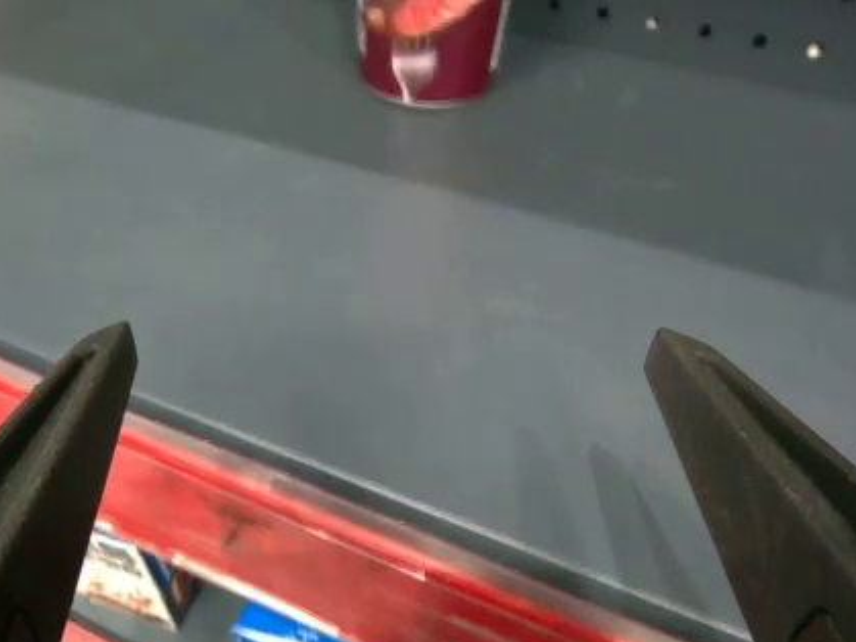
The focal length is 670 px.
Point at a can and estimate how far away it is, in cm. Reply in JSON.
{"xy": [430, 39], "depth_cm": 26.8}
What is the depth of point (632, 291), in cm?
20.9
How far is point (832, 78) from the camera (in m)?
0.295
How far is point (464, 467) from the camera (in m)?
0.166
